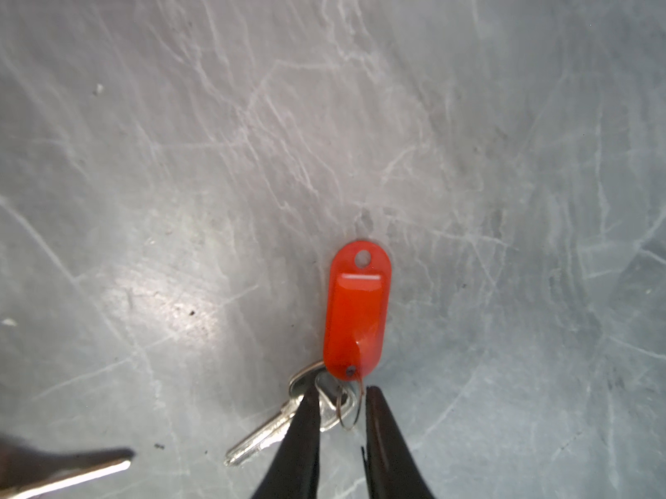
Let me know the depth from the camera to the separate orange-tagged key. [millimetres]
99
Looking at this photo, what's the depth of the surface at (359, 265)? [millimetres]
97
